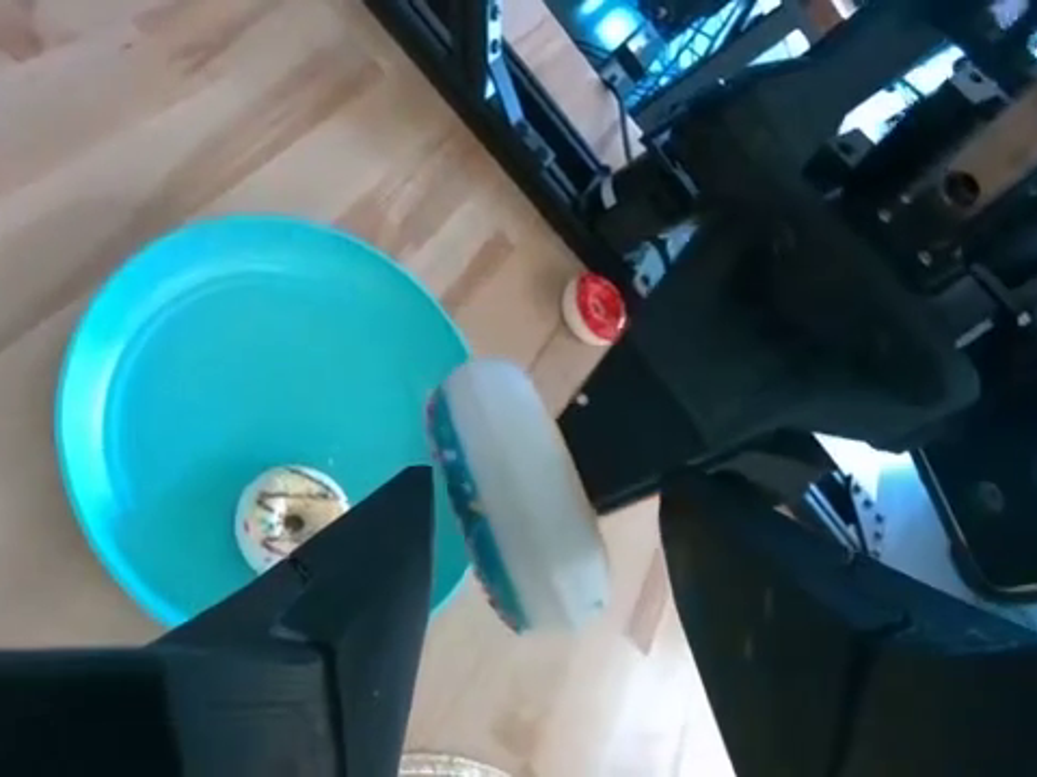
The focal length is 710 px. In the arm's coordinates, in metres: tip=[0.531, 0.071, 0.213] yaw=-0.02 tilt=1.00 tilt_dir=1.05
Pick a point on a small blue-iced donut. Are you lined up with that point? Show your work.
Small blue-iced donut: pixel (510, 529)
Going straight down, the gripper lands at: (179, 644)
Gap right in the image: about -0.007 m (measured in the arm's xy plane; from this camera angle, the point appears right of the landing spot)
Gap up in the image: about -0.003 m
Image right, in the arm's axes = (cos(yaw), sin(yaw)) = (cos(-0.02), sin(-0.02)) = (1.000, -0.020)
Image up, in the arm's axes = (-sin(yaw), cos(yaw)) = (0.020, 1.000)
Move = gap right * image right + gap up * image up = -0.007 * (1.000, -0.020) + (-0.003) * (0.020, 1.000) = (-0.007, -0.003) m
Target = tip + move = (0.531, 0.071) + (-0.007, -0.003) = (0.524, 0.068) m
Distance to move = sqrt((-0.007)^2 + (-0.003)^2) = 0.008 m
Lined up (within 0.02 m)? 0.008 < 0.02, so yes
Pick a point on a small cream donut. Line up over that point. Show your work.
Small cream donut: pixel (288, 514)
Going straight down, the gripper lands at: (179, 644)
Gap right in the image: about 0.027 m
Gap up in the image: about 0.051 m
Image right, in the arm's axes = (cos(yaw), sin(yaw)) = (cos(-0.02), sin(-0.02)) = (1.000, -0.020)
Image up, in the arm's axes = (-sin(yaw), cos(yaw)) = (0.020, 1.000)
Move = gap right * image right + gap up * image up = 0.027 * (1.000, -0.020) + 0.051 * (0.020, 1.000) = (0.028, 0.050) m
Target = tip + move = (0.531, 0.071) + (0.028, 0.050) = (0.559, 0.121) m
Distance to move = sqrt(0.028^2 + 0.050^2) = 0.057 m
Lined up before moving (within 0.02 m)? 0.057 >= 0.02, so no
